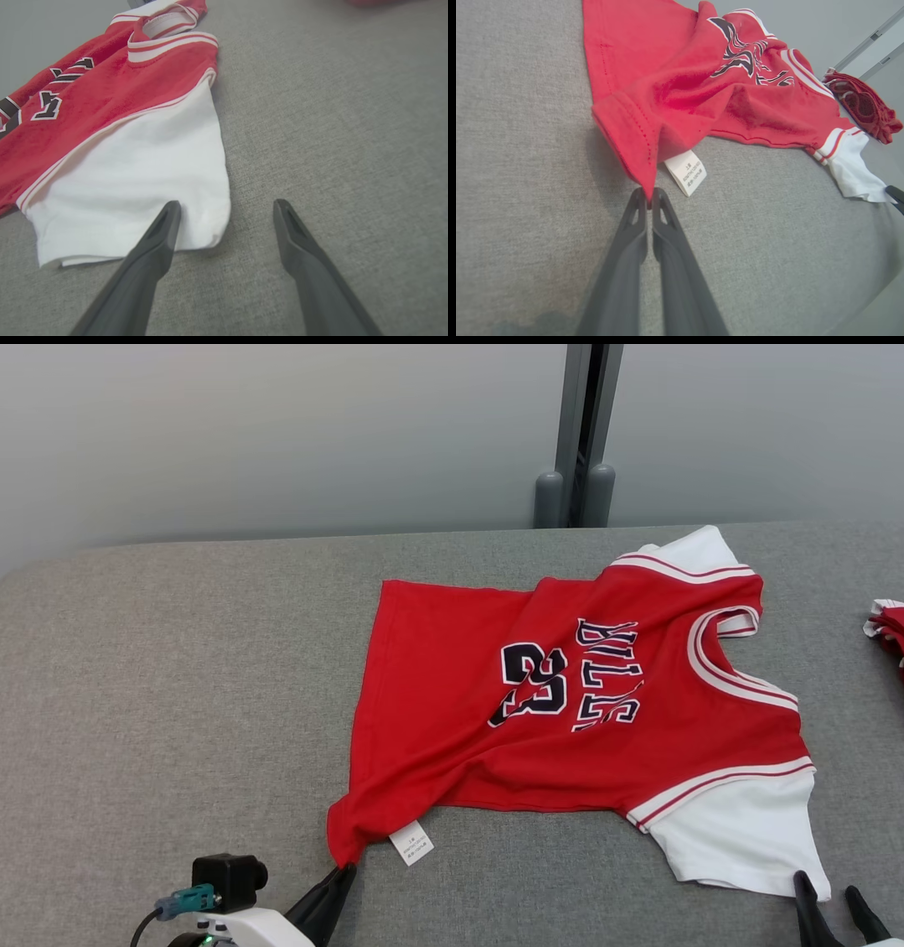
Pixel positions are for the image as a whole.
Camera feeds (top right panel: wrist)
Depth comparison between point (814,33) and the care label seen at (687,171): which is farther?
Point (814,33) is deeper.
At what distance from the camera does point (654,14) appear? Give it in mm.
Looks like 242 mm.
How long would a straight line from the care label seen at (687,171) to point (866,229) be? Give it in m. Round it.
Roughly 0.23 m in a straight line.
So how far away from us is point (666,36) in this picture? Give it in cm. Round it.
That's 22 cm.
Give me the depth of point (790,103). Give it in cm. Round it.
Somewhere near 27 cm.
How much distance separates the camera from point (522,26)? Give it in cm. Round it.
It's about 14 cm away.
